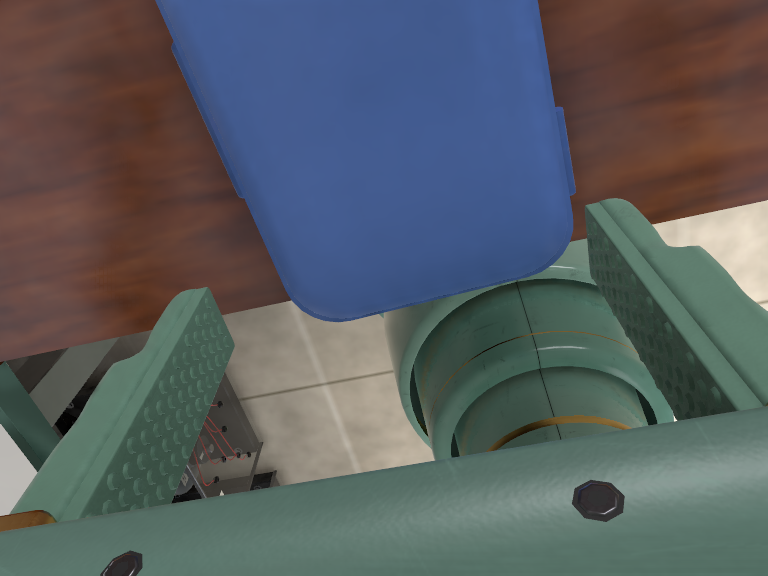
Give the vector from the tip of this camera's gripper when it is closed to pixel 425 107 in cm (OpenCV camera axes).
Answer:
(1.2, -6.7, 7.1)

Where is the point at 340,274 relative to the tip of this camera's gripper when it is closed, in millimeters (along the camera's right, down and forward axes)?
(-23, -4, 108)

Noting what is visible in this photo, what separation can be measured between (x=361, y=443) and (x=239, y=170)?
4.198 feet

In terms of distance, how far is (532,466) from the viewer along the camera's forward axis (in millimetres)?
62

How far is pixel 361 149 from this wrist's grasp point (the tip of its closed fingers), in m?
0.097

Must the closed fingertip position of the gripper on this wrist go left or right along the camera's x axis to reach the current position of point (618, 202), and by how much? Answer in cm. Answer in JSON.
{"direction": "right", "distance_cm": 5.1}

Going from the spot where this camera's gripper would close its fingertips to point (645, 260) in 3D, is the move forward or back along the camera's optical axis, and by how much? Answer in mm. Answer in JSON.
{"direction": "back", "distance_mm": 39}

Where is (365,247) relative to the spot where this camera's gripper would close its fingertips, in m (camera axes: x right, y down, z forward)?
(-0.011, -0.015, 0.101)

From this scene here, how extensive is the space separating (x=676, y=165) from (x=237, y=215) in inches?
9.39

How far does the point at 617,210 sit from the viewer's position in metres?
0.133

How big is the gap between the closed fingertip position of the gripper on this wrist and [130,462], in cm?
7.6

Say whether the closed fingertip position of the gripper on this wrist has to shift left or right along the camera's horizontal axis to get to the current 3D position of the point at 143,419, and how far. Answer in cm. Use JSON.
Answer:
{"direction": "left", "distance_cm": 5.0}

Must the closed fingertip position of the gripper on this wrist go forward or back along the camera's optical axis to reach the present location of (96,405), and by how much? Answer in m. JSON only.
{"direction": "back", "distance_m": 0.036}

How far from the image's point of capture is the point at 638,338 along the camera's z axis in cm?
11.5

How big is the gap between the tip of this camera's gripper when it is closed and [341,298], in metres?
0.117

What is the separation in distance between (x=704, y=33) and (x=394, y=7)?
0.164m

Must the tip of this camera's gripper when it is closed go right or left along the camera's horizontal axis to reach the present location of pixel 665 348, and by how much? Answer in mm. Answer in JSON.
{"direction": "right", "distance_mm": 45}

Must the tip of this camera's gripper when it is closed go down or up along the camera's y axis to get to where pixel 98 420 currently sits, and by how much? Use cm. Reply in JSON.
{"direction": "down", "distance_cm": 2.7}

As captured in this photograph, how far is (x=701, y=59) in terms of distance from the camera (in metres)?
0.281

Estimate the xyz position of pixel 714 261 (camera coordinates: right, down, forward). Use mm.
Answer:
(61, -5, 107)
